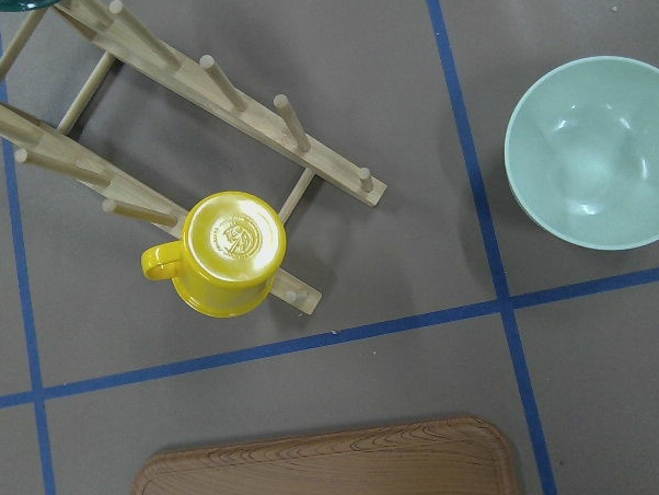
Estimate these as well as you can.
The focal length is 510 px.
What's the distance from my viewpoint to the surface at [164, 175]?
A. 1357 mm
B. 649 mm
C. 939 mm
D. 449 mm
D
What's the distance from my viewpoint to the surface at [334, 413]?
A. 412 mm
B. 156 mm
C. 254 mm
A
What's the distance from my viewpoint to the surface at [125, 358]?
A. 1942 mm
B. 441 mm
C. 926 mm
B
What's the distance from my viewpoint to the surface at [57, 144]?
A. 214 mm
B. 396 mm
B
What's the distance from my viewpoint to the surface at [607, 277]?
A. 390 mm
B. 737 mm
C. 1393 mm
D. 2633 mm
A
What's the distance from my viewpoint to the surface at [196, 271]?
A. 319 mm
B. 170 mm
A
